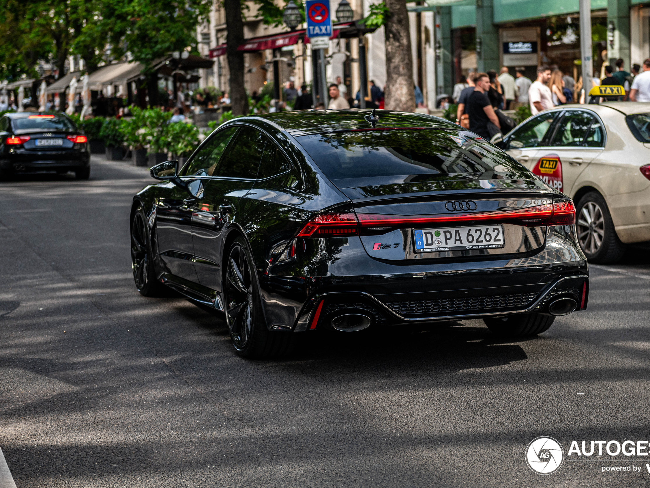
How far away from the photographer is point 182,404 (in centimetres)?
500

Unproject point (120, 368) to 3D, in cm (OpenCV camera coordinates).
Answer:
(-117, 71, 580)

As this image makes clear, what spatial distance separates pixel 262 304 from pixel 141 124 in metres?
20.8

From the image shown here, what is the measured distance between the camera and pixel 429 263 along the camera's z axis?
522 centimetres

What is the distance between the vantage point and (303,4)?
2457cm

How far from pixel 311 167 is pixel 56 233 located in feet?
25.1

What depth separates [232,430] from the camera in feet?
14.9

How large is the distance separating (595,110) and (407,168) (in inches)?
193

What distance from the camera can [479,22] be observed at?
109ft

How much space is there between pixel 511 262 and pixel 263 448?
5.98 feet

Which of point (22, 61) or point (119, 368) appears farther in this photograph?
point (22, 61)

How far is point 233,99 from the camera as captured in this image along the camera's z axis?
25052 mm

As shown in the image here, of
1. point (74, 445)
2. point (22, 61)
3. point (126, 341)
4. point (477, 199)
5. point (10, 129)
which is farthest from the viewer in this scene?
point (22, 61)

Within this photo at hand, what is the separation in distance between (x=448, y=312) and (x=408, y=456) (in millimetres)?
1318

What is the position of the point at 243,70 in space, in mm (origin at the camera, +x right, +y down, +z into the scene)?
(-2001, -4241, 24673)

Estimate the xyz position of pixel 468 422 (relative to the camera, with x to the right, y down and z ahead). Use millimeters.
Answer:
(655, 811, 4565)

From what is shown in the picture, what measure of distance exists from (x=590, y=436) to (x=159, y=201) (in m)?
4.08

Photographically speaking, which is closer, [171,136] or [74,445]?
[74,445]

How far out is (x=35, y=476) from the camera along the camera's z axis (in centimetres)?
404

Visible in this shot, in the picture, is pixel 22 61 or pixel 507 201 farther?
pixel 22 61

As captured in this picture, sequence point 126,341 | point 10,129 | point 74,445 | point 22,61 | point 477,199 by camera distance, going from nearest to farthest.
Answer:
point 74,445, point 477,199, point 126,341, point 10,129, point 22,61

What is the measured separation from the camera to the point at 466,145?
19.9ft

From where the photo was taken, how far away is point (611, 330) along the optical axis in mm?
6485
